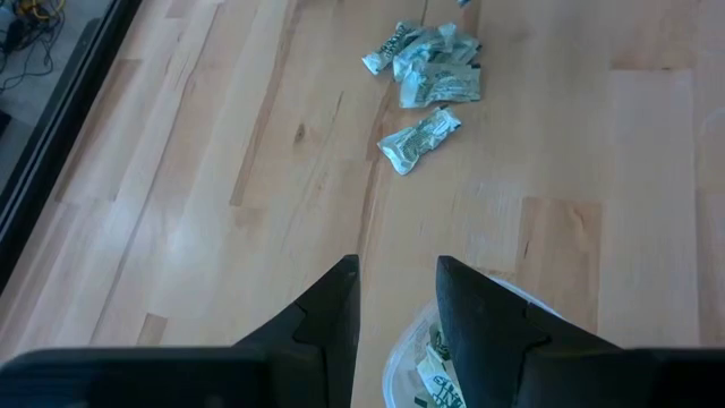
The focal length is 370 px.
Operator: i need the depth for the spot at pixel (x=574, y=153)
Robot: Looks like 22.5 centimeters.
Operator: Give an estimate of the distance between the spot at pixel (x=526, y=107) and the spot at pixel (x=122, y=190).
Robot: ~35.1 centimeters
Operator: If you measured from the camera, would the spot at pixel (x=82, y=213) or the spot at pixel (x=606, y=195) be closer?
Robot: The closer one is the spot at pixel (x=606, y=195).
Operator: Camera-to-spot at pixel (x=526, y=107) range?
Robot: It's 24.4 centimeters away.
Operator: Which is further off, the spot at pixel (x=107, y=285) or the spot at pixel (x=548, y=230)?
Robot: The spot at pixel (x=107, y=285) is farther.
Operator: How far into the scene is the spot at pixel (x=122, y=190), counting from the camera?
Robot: Somewhere near 33.9 centimeters.
